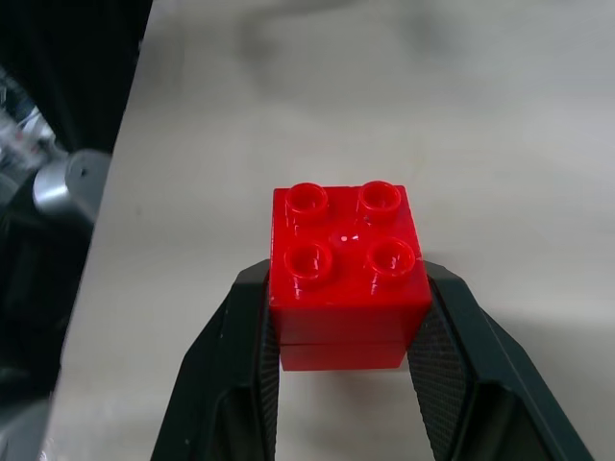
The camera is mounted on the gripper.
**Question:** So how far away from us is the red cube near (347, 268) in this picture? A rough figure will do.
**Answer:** 8 centimetres

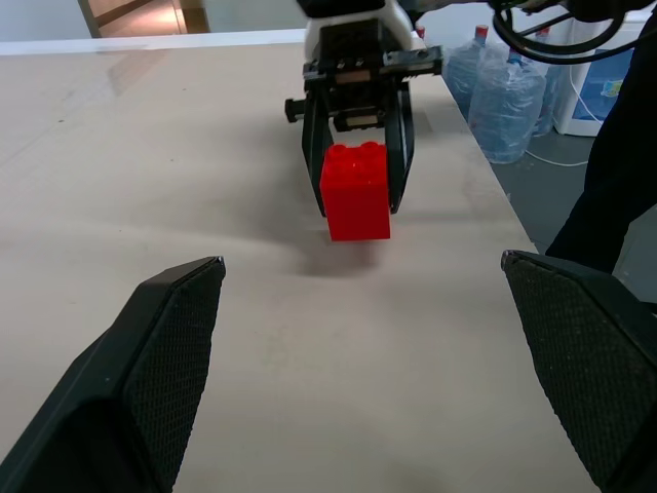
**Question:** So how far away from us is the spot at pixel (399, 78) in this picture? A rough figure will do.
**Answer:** 22 centimetres

